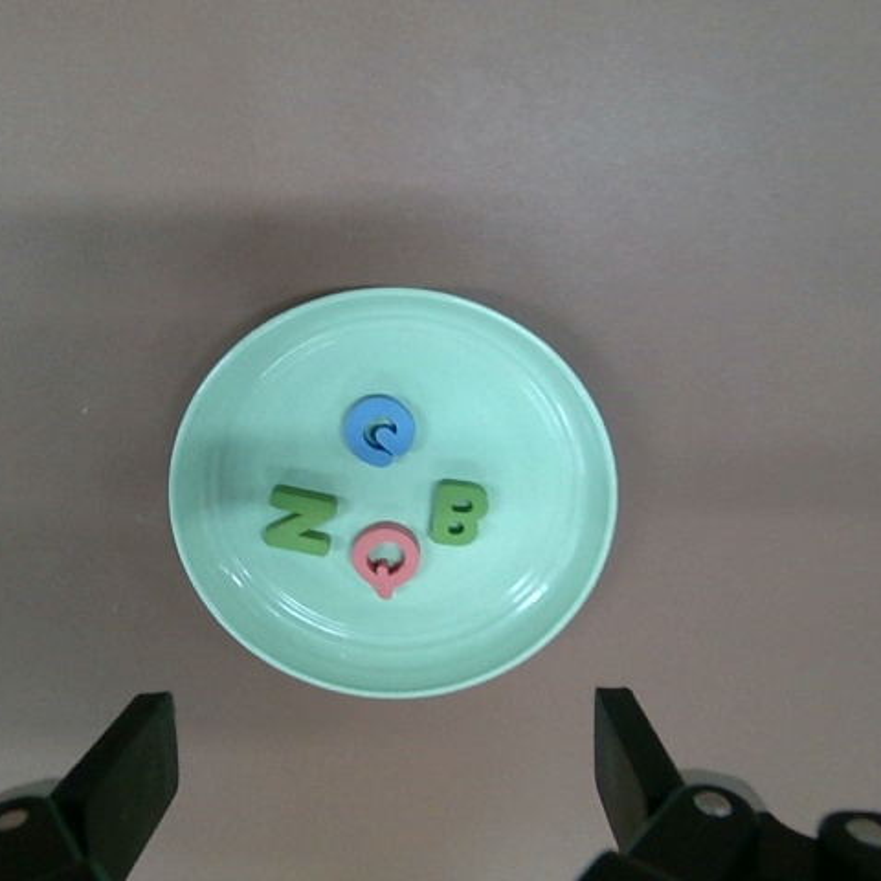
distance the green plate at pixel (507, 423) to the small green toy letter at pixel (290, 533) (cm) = 11.3
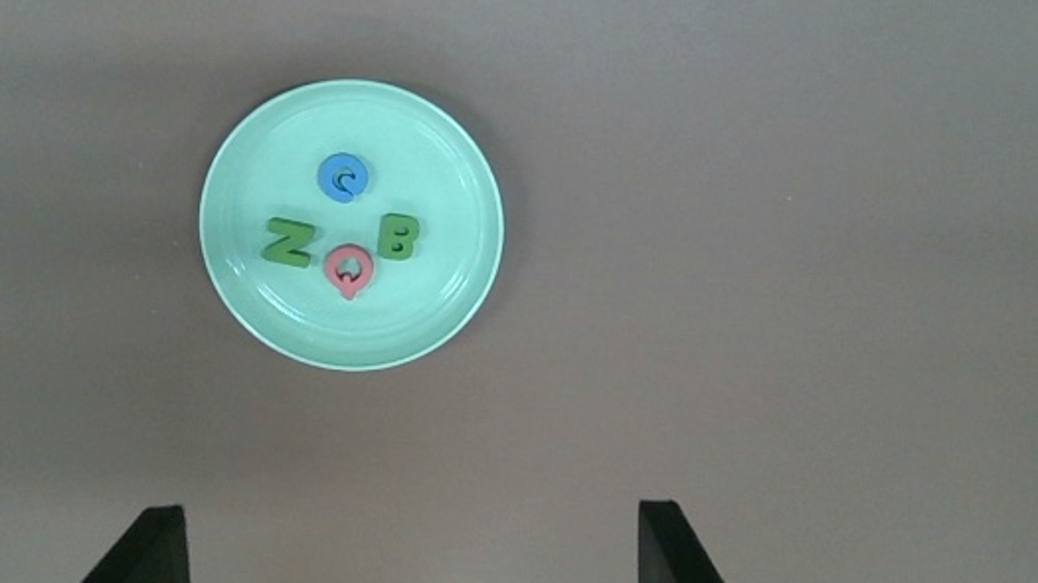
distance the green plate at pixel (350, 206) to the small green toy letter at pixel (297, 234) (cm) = 4.0
